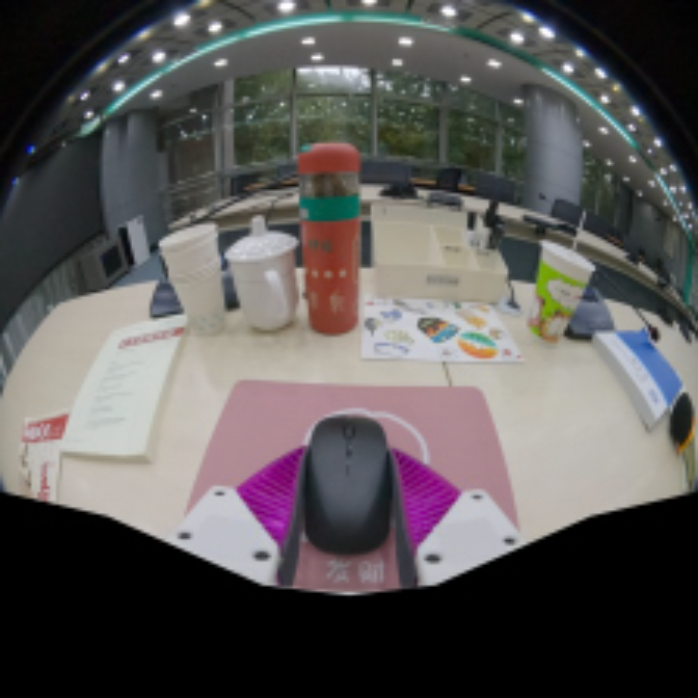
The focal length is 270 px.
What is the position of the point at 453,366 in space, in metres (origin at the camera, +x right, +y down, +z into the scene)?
(0.118, 0.020, 0.293)

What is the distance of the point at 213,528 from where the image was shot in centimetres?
7.0

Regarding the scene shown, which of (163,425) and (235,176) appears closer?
(163,425)

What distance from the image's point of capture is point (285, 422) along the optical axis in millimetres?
236

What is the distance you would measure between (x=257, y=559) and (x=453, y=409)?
223 mm

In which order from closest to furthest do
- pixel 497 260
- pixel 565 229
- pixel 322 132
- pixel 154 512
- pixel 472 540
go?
pixel 472 540 → pixel 154 512 → pixel 497 260 → pixel 565 229 → pixel 322 132

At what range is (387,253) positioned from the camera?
1.344 ft

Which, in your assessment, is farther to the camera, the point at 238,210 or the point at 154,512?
the point at 238,210

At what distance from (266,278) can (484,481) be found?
28.0cm

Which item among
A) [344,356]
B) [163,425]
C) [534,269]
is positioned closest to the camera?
[163,425]

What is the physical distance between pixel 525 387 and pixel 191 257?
16.32 inches

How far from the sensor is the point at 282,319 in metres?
0.33

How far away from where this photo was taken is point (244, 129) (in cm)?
331.9

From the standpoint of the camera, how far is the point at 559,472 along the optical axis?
174 millimetres

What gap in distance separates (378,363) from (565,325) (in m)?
0.28

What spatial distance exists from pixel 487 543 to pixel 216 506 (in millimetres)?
99

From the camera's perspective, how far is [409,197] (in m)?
1.27

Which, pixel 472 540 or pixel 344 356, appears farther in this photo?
pixel 344 356

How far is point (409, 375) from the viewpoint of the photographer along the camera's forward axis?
0.28 m

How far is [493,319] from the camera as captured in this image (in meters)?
0.37

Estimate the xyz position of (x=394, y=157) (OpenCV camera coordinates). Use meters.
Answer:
(0.801, -3.418, 3.958)

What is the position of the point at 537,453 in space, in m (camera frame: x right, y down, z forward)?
(0.177, 0.099, 0.196)

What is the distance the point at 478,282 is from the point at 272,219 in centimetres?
130.9
